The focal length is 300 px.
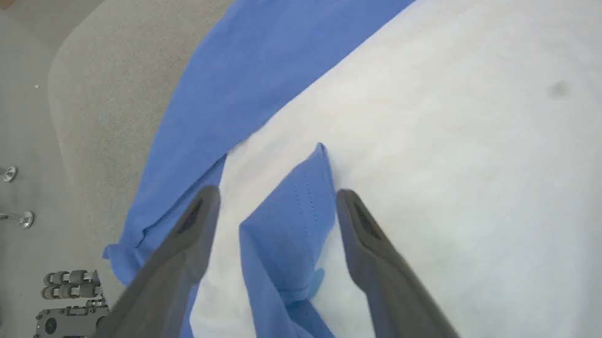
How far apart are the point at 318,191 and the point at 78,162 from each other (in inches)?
9.79

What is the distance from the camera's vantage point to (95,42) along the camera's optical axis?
0.320m

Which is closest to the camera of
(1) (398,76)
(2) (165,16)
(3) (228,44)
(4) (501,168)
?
(4) (501,168)

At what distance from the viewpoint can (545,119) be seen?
186 millimetres

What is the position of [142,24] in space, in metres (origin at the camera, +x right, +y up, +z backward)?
(-0.170, 0.157, -0.307)

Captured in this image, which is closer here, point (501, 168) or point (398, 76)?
point (501, 168)

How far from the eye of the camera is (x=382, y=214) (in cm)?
18.3

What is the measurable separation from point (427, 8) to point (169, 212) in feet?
0.800

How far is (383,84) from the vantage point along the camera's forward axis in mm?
213

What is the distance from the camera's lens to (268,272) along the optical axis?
0.162m

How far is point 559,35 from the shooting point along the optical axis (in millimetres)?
204

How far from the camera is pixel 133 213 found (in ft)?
0.750

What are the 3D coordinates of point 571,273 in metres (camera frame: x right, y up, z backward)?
(0.131, -0.051, -0.158)

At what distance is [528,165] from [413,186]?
61mm

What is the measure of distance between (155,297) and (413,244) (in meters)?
0.146

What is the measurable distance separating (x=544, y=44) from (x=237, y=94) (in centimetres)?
20.8

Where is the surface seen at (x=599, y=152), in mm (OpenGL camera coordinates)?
(161, 9, -175)

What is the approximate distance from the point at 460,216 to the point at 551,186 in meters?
0.049

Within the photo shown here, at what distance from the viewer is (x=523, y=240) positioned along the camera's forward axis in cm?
16.6

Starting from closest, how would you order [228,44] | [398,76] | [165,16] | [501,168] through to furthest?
[501,168]
[398,76]
[228,44]
[165,16]

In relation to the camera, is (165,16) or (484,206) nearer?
(484,206)

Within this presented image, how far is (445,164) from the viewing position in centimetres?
18.6

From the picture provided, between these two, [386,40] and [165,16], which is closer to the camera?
[386,40]
